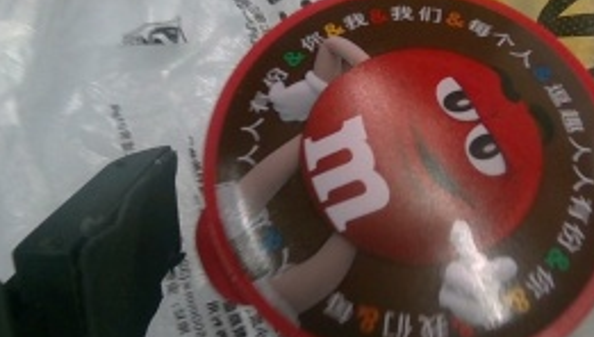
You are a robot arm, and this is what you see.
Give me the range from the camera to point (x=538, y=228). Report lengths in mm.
67 mm
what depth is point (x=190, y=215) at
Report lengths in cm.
14.2 cm
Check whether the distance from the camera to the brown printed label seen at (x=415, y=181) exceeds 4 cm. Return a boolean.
true
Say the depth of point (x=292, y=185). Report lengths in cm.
7.2 cm
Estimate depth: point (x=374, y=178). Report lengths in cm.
7.0 cm
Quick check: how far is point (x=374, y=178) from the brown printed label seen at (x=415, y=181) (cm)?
0.6 cm
